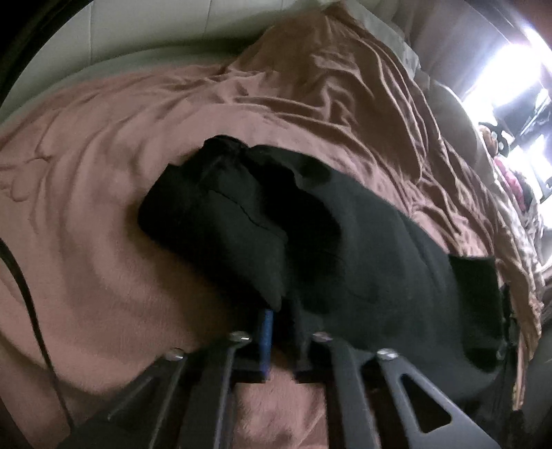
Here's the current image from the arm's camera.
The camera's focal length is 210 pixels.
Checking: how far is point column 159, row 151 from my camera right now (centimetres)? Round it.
around 13 cm
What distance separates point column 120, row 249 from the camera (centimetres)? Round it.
around 9 cm
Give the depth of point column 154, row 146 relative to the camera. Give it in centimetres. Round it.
around 13 cm
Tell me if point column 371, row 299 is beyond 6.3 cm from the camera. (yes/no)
yes
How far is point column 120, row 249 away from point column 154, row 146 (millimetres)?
around 88 mm
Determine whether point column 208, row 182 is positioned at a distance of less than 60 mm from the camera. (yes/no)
no
